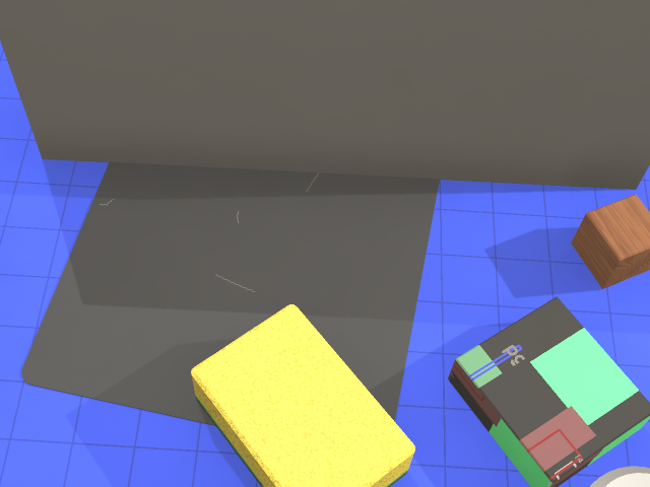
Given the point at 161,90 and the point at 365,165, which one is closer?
the point at 161,90

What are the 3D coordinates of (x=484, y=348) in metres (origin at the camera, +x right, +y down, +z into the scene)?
(0.087, 0.057, 0.512)

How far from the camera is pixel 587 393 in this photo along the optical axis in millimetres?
501

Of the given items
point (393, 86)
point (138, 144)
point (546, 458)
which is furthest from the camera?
point (138, 144)

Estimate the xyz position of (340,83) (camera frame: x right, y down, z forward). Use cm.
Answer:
(0.9, -9.0, 53.1)

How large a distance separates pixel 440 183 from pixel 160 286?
18.8 centimetres

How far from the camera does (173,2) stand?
48.3cm

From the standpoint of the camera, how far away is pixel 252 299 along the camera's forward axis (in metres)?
0.55

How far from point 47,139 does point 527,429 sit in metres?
0.33

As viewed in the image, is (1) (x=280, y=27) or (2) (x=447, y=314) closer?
(1) (x=280, y=27)

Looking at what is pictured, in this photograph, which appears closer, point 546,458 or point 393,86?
point 546,458

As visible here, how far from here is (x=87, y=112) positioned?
559 mm

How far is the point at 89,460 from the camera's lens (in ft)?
1.64

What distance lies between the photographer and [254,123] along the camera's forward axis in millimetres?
563

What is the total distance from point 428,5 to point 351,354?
0.20 metres

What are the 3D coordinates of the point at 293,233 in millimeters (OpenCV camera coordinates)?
(-20, -6, 578)

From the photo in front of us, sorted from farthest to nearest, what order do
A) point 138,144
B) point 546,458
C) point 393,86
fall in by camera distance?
point 138,144, point 393,86, point 546,458

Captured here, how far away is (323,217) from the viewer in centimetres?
58.6

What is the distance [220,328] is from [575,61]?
0.807ft

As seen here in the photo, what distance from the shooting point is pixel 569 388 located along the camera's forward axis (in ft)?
1.65

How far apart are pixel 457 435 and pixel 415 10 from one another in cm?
22.7

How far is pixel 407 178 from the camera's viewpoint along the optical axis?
1.982ft

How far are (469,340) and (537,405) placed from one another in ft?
0.21
